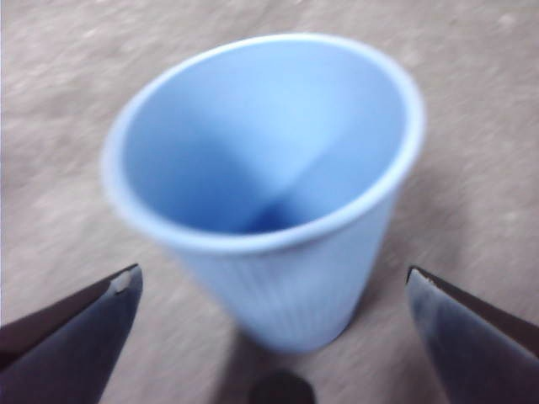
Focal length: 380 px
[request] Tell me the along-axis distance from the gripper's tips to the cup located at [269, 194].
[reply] 4.7 cm
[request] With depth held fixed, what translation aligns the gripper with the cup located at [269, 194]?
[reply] left by 0.3 cm; up by 1.3 cm
